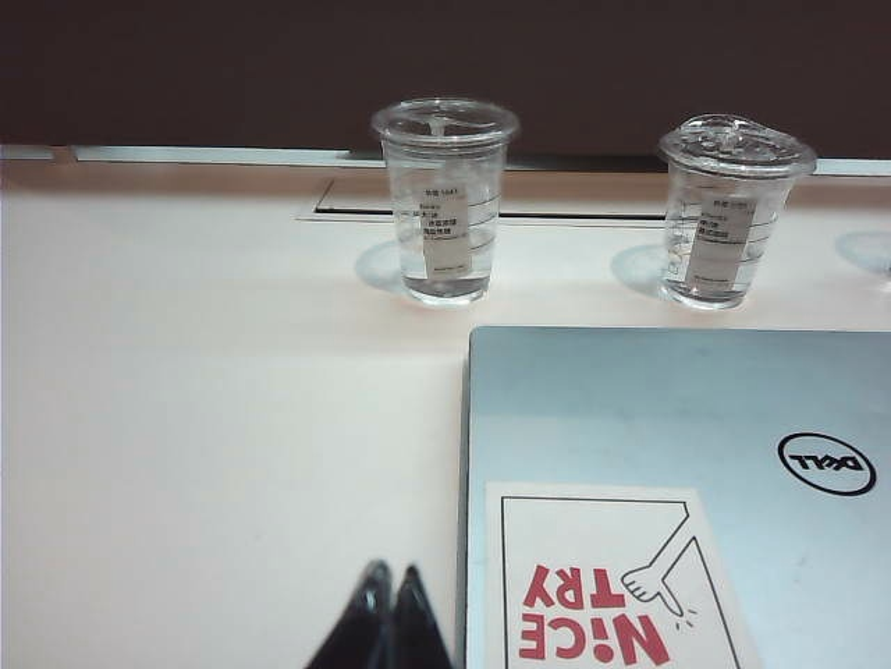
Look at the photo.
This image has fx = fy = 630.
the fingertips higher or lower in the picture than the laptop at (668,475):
lower
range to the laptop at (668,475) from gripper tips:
21 centimeters
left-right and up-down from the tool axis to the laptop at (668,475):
10 centimeters to the right and 11 centimeters down
